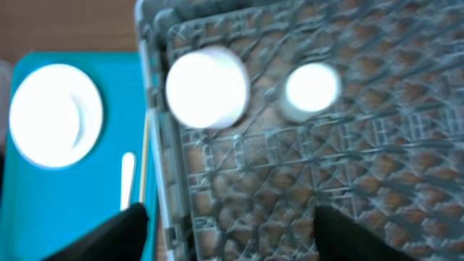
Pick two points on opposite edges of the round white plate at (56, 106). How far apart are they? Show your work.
Physical span ~ 19.3 cm
Opposite edges: (56, 64), (56, 167)
Apparent span = 167 - 64 = 103 px
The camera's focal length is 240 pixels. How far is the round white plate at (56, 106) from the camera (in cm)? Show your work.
Depth = focal length * physical span / apparent span = 240 * 19.3 / 103 = 45.0 cm
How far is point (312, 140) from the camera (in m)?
0.364
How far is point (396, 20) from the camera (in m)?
0.353
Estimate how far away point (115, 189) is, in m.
0.425
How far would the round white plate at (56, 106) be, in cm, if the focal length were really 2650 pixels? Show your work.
Depth = focal length * physical span / apparent span = 2650 * 19.3 / 103 = 496.6 cm
